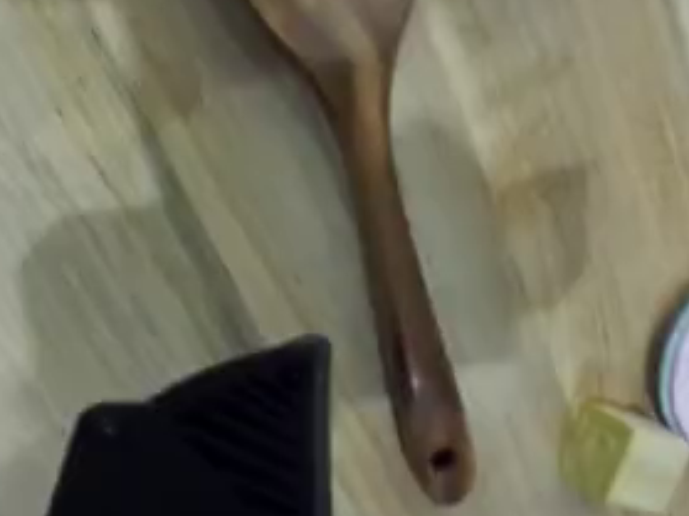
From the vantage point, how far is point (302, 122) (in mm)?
283

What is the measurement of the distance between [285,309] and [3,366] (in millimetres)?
88

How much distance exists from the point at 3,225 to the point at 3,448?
67 mm

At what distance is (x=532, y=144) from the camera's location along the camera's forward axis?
318 mm

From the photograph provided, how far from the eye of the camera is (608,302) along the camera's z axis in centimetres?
34.5

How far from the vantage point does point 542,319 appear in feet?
1.097

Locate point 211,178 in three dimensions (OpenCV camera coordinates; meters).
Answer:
(-0.041, -0.024, 0.275)

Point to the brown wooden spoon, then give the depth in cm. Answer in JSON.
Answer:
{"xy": [364, 107], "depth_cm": 27.3}

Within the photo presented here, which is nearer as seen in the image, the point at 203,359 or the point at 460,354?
the point at 203,359

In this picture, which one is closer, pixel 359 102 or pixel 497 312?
pixel 359 102

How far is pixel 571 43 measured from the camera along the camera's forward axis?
1.038 feet

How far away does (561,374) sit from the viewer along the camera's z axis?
0.343m

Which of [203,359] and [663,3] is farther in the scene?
[663,3]

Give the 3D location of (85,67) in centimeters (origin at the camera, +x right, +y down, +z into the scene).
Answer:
(-7.3, -5.3, 25.5)

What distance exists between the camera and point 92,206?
263 mm

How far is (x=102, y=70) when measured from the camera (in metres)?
0.257

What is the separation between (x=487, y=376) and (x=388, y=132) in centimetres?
10.4

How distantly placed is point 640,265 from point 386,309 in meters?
0.114
